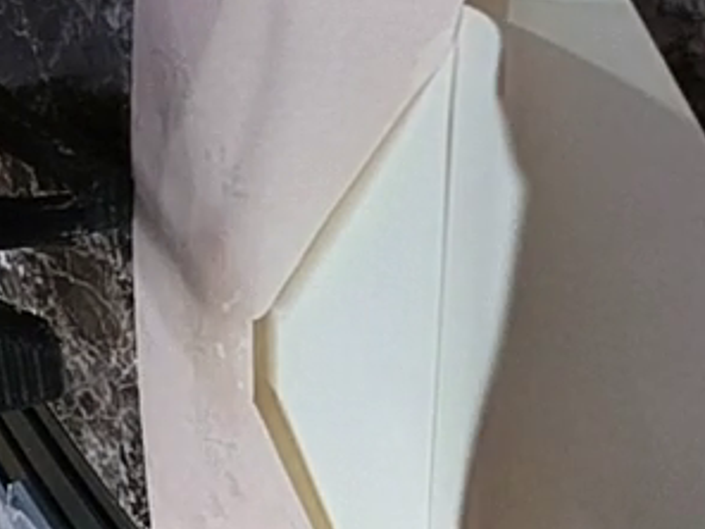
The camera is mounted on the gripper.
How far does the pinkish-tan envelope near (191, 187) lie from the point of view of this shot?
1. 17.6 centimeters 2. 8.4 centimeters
1
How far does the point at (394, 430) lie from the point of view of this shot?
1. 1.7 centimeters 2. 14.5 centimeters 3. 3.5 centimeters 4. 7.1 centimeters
2
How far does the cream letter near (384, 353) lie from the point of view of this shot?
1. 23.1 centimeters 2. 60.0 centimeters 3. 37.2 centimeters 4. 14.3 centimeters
4
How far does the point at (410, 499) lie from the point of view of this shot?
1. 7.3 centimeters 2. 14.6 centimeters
2
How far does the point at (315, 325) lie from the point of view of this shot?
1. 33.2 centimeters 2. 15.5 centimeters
2
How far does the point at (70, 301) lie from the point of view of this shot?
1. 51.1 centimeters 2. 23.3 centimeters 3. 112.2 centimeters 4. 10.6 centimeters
2
